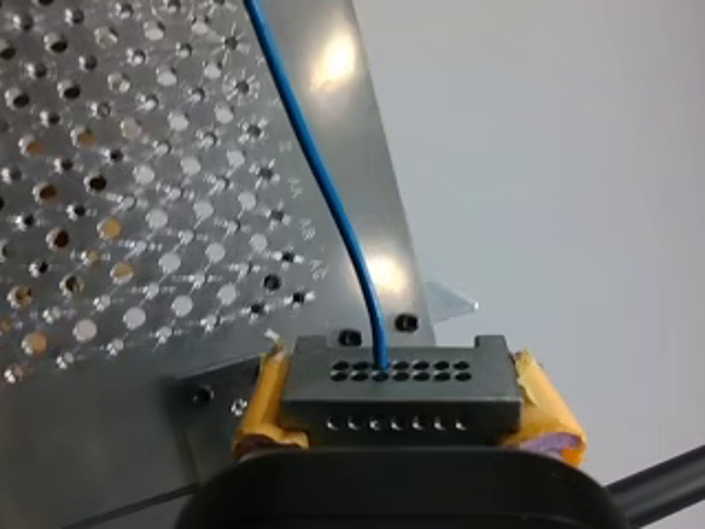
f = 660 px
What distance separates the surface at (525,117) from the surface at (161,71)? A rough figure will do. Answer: 0.19 m
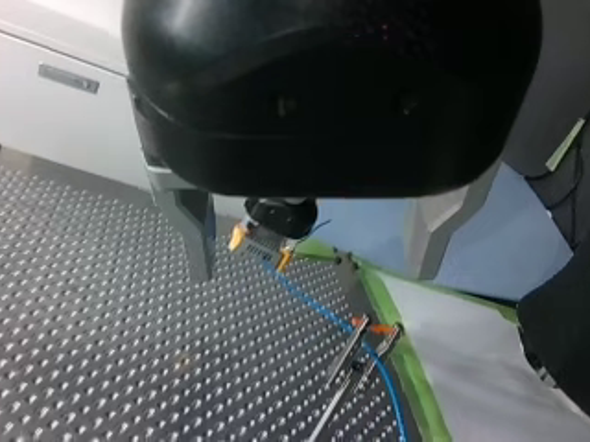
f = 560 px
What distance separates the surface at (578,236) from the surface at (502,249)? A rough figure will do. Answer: 0.21 m
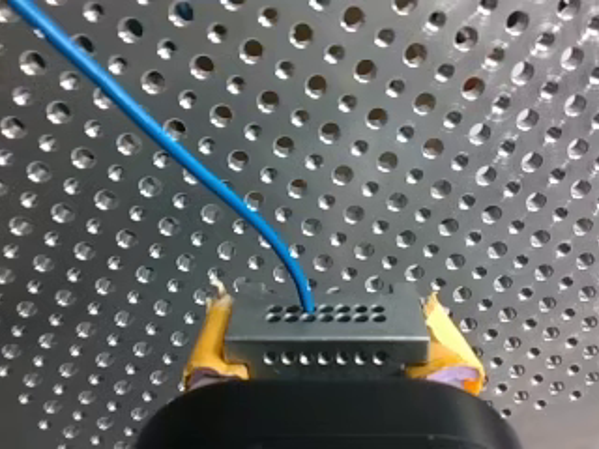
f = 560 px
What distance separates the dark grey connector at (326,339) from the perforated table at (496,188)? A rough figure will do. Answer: 0.17 m
